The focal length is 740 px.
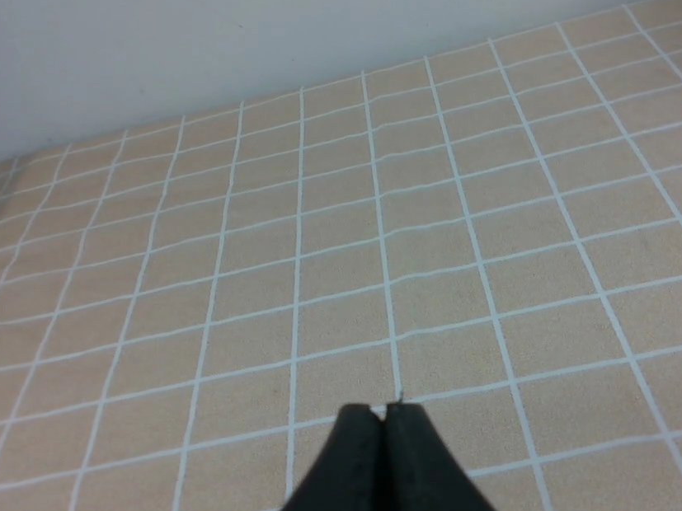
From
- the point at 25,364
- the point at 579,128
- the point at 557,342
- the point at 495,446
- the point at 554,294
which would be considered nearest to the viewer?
the point at 495,446

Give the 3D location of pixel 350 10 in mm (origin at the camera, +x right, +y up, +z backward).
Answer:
(7, 177, -545)

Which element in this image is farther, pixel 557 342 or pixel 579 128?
pixel 579 128

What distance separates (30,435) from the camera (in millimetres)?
353

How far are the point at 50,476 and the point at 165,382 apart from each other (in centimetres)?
6.2

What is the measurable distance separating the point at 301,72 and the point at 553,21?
191mm

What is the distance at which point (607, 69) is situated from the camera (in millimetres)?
468

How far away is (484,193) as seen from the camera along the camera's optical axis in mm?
404

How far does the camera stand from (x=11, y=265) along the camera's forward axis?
1.551ft

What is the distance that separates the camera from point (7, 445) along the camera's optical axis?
0.352 meters

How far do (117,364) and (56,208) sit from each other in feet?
0.600

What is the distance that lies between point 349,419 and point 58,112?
54.9 cm

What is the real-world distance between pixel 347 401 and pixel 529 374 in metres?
0.077

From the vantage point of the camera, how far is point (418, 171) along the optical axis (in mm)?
438

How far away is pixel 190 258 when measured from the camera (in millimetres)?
429

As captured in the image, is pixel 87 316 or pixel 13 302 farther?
pixel 13 302

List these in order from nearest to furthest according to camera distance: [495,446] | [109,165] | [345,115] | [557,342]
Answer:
[495,446] → [557,342] → [345,115] → [109,165]

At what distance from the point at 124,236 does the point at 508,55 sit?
28.4 cm

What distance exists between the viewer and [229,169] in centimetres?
49.7

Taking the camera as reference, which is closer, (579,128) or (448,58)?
(579,128)

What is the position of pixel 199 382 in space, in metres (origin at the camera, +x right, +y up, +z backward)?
(-0.066, -0.060, -0.350)

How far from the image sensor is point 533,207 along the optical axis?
15.07 inches

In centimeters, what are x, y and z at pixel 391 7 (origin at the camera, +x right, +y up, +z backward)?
(3.6, 17.9, -54.3)
